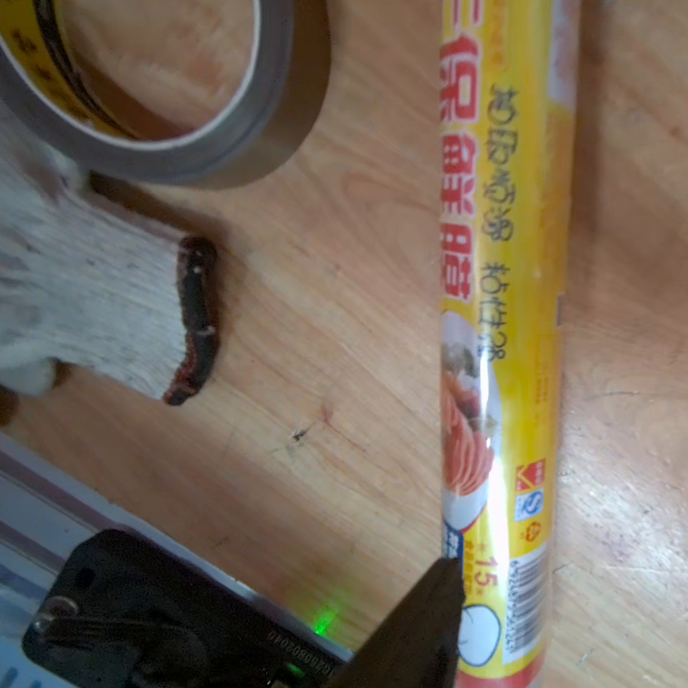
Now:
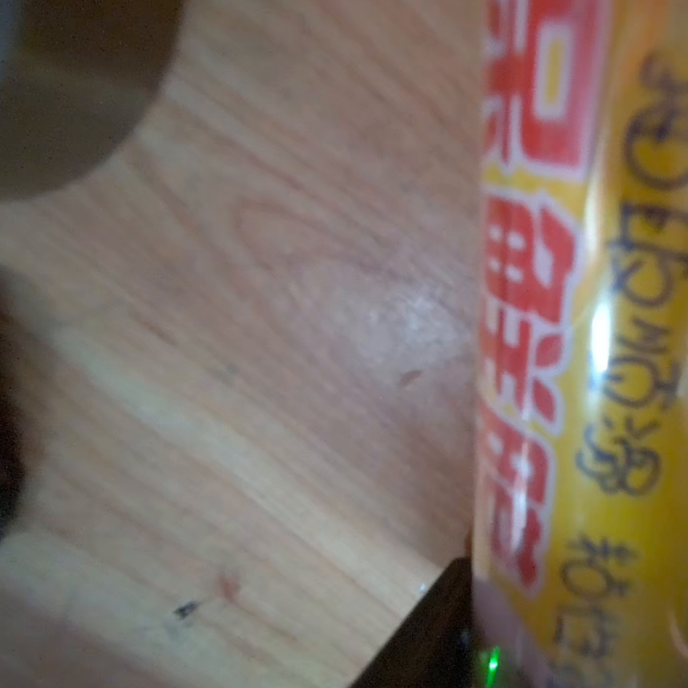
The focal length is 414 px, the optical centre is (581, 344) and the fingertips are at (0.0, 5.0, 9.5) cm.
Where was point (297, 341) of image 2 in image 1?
[371, 247]
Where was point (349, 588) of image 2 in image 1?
[398, 407]
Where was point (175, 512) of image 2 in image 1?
[300, 362]
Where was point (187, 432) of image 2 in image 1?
[310, 308]
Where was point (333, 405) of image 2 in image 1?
[389, 283]
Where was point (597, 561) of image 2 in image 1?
[493, 274]
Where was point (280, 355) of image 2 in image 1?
[362, 256]
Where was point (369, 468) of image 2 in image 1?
[409, 321]
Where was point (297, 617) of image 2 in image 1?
[366, 433]
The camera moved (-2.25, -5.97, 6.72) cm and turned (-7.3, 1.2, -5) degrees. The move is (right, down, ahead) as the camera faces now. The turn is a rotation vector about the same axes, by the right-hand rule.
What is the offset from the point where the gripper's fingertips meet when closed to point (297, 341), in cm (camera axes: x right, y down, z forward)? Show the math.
Same point in image 1: (371, 247)
Lens distortion: small
Without the rotation = (371, 247) rotated by (7.3, -1.2, 5) degrees = (363, 168)
Shift in y = 168 - 341 = -173 px
Pixels from centre = 168 - 344 = -176 px
Depth = (focal length × move down - pixels from centre × move ahead) / shift = (414 × (-5.97) - (-176) × 6.72) / (-173) = (-2471.58 - (-1182.72)) / (-173) = -1288.86 / (-173) = 7.5 cm
Right of the camera = (x - centre x) × depth / focal length = (297 - 581) × 7.5 / 414 = -5.1 cm
Down from the camera = (y - centre y) × depth / focal length = (341 - 344) × 7.5 / 414 = -0.1 cm
From the fingertips = (right, down, depth) - fingertips = (-5.1, -0.1, 7.5) - (0.0, 5.0, 9.5) = (-5.1, -5.1, -2.0) cm
Between the fingers? no
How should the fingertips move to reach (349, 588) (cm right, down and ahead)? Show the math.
Same point in image 1: (398, 407)
Lens distortion: small
Without the rotation = (398, 407) rotated by (7.3, -1.2, 5) degrees = (387, 338)
Shift in y = 338 - 588 = -250 px
Pixels from centre = 338 - 344 = -6 px
Depth = (focal length × move down - pixels from centre × move ahead) / shift = (414 × (-5.97) - (-6) × 6.72) / (-250) = (-2471.58 - (-40.32)) / (-250) = -2431.26 / (-250) = 9.7 cm
Right of the camera ≈ -5.5 cm
Down from the camera ≈ 5.4 cm
From the fingertips = (right, down, depth) - fingertips = (-5.5, 5.4, 9.7) - (0.0, 5.0, 9.5) = (-5.5, 0.4, 0.2) cm
Between the fingers? no
